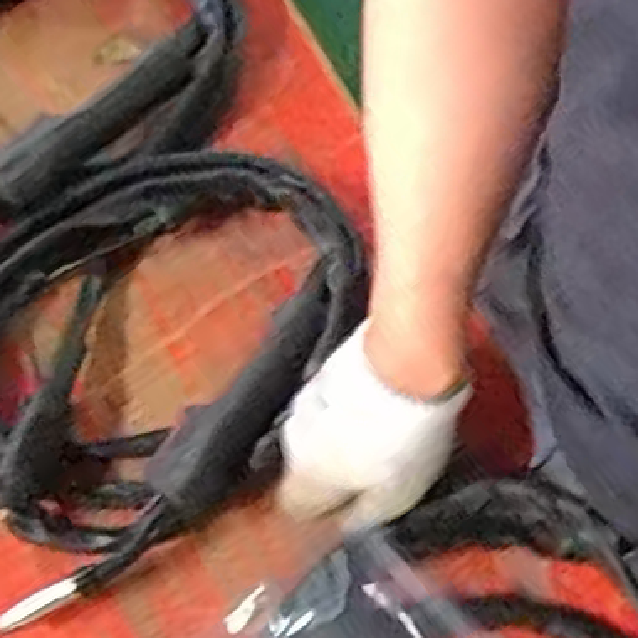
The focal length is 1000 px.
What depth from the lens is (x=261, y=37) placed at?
729 millimetres

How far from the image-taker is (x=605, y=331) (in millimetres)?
400

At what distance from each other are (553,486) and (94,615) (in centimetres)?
28.7

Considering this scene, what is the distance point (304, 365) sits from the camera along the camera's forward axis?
0.62 metres

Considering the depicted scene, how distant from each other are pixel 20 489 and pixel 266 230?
0.23 meters

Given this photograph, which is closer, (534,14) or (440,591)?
(534,14)

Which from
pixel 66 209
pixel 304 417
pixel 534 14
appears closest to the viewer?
pixel 534 14

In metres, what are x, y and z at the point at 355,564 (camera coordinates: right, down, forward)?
(0.021, 0.145, 0.581)

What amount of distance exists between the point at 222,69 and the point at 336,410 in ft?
0.94

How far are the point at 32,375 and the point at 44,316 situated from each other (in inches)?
1.56

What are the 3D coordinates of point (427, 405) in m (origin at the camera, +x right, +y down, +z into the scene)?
(0.055, 0.045, 0.515)

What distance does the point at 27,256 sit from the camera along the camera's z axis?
65.5 cm

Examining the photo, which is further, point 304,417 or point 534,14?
point 304,417

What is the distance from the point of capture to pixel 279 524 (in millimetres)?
613

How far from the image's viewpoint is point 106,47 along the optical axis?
757 mm

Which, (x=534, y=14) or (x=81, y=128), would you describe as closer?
(x=534, y=14)

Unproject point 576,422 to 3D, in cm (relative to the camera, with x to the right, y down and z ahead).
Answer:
(12.5, 5.1, 49.3)

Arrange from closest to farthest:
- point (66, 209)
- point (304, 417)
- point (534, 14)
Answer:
1. point (534, 14)
2. point (304, 417)
3. point (66, 209)

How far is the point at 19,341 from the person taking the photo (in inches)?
25.77

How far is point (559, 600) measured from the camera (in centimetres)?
59.4

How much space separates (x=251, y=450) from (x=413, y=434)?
13.1 centimetres

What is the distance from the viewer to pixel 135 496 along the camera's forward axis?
62.9 cm

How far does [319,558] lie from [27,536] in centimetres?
18.2
